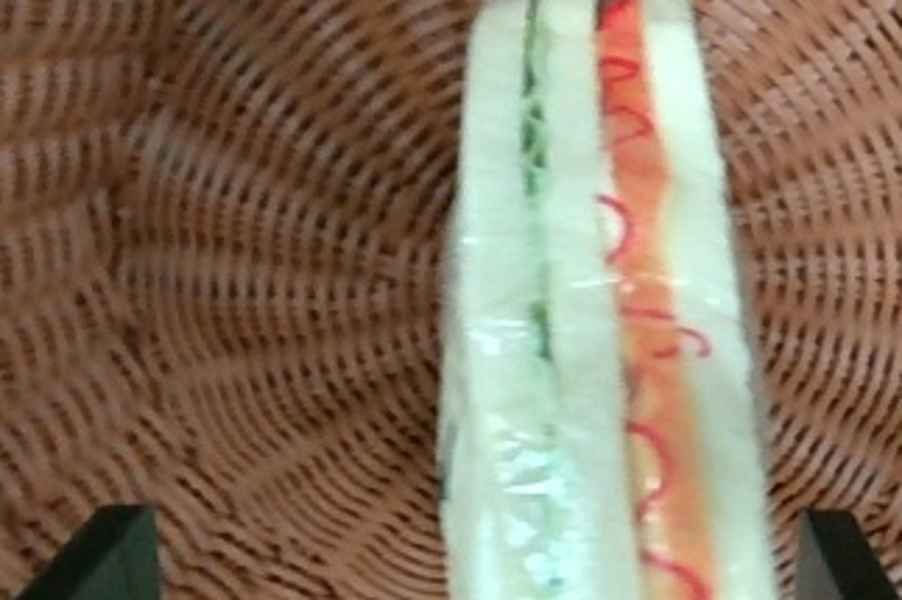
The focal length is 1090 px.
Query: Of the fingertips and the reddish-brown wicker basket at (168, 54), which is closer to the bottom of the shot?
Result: the fingertips
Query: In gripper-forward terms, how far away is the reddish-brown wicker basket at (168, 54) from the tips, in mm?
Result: approximately 109 millimeters
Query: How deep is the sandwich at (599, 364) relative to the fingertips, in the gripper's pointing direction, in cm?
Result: approximately 2.7 centimeters
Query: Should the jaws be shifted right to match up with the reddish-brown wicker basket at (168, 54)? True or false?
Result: false
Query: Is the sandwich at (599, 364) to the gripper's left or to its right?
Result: right
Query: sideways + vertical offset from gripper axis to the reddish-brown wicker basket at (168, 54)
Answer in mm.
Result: 83 millimeters left, 65 millimeters up
